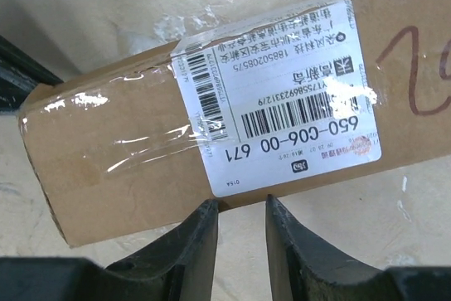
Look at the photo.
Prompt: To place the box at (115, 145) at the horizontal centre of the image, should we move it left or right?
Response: Right.

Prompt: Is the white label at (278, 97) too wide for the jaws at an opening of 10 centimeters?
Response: Nope.

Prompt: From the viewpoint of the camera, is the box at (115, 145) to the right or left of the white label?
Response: Left.

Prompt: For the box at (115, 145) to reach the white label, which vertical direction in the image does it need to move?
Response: Up.

